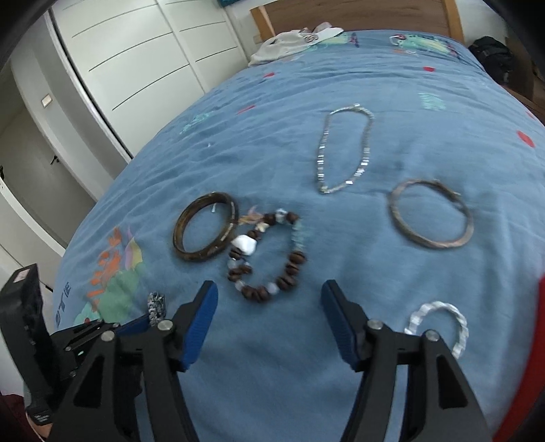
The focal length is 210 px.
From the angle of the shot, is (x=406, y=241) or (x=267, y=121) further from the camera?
(x=267, y=121)

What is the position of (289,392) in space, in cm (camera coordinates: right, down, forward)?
(1.1, 9.2, 9.1)

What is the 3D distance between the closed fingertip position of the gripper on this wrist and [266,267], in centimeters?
2.1

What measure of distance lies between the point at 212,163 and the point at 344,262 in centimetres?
21.5

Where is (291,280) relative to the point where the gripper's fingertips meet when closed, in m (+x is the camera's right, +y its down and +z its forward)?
(0.013, -0.004, 0.001)

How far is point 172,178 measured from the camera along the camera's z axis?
287 millimetres

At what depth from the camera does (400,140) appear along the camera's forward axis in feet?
0.571

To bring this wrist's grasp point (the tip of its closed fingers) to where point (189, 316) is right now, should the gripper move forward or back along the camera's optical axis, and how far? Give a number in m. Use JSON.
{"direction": "back", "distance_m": 0.045}

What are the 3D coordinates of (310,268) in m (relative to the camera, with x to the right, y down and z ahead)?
(0.027, 0.026, 0.133)

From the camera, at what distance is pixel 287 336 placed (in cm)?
11.2

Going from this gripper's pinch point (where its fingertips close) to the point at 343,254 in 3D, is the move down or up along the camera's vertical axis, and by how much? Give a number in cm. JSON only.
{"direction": "up", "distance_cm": 2.0}

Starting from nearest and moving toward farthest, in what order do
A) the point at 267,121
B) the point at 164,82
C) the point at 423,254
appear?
1. the point at 423,254
2. the point at 267,121
3. the point at 164,82

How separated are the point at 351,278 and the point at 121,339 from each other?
0.128 m

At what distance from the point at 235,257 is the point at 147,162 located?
1.334 ft

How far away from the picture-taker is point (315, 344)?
0.340ft

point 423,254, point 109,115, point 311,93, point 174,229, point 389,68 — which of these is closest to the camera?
point 423,254

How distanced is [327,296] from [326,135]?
183 millimetres

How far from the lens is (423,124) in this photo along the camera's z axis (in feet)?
0.592

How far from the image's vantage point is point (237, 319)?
5.20 inches

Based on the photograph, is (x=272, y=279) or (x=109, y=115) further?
(x=109, y=115)

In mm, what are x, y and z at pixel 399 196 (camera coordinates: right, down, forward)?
(100, -25, 138)

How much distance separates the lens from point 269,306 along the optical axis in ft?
0.423

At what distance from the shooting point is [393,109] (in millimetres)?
218

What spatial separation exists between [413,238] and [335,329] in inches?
3.21

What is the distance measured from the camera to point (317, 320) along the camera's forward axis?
0.366ft

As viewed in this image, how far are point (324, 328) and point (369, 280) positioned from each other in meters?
0.039

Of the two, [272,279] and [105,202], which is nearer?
[272,279]
